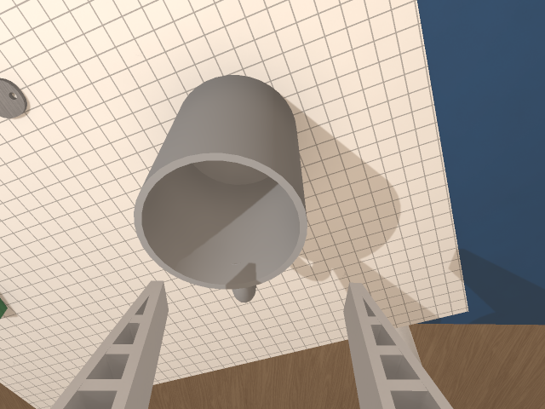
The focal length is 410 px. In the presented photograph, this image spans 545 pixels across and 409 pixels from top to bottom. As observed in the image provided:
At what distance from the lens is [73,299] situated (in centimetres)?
31.2

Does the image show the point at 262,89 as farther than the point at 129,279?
No

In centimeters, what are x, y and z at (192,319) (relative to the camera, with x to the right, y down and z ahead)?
(-6.4, 9.2, 32.5)

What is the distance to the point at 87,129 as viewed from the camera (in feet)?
0.755

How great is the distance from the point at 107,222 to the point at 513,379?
200.7cm

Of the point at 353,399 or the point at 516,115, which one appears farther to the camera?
the point at 353,399

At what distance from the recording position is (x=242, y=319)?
32.5 cm

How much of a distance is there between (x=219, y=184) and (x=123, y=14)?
0.101m

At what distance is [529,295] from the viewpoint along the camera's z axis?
310 mm

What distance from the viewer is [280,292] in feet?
1.009

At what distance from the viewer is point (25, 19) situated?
0.646ft

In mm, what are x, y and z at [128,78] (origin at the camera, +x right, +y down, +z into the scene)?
(-76, -66, 214)

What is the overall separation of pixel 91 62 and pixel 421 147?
7.36 inches

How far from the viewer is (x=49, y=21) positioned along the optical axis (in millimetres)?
198

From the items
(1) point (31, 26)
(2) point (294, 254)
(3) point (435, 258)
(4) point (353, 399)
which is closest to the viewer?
(2) point (294, 254)

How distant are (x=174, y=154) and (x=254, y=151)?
2.9cm

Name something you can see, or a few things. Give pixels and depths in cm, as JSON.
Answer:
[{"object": "mug", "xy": [226, 200], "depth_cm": 23.2}]

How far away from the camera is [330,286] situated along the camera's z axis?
0.997 feet
